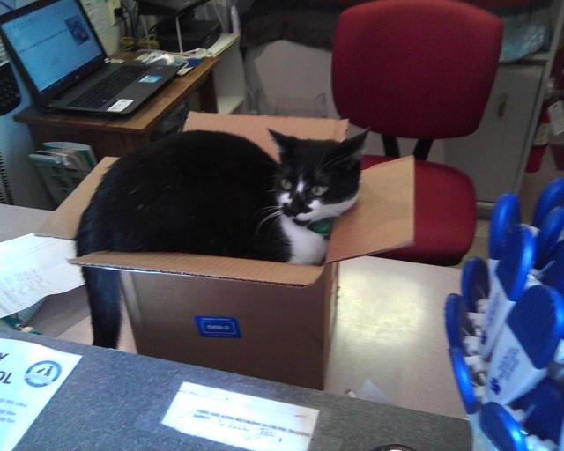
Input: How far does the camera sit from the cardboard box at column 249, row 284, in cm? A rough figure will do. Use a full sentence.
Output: The distance from the camera to the cardboard box at column 249, row 284 is 100 cm.
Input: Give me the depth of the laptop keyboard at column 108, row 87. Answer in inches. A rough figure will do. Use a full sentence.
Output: In this image, the depth of the laptop keyboard at column 108, row 87 is roughly 70 in.
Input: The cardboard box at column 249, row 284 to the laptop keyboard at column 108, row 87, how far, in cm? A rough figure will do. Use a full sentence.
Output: The 3D distance between the cardboard box at column 249, row 284 and the laptop keyboard at column 108, row 87 comes to 96 cm.
